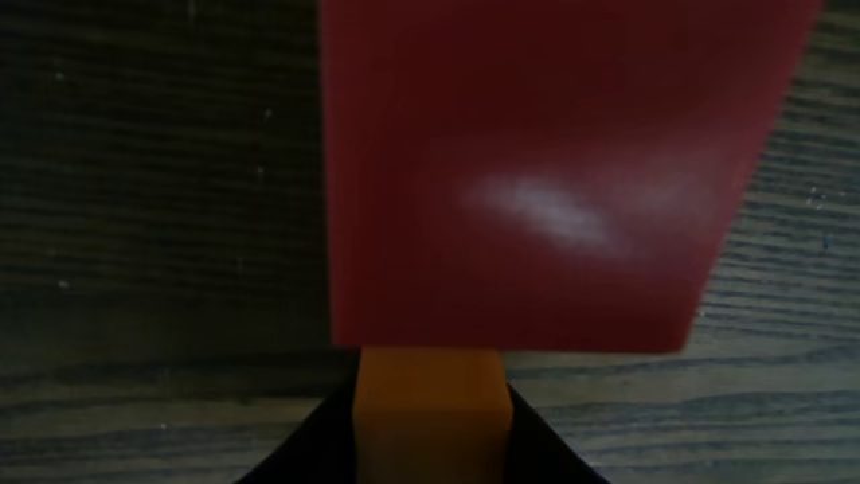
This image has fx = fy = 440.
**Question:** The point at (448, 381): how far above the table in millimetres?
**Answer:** 19 mm

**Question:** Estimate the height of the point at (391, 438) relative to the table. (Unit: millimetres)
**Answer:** 25 mm

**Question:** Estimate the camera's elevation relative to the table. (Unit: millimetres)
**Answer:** 76 mm

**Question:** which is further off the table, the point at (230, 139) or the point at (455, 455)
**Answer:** The point at (455, 455)

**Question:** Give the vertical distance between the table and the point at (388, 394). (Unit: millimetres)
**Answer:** 21 mm

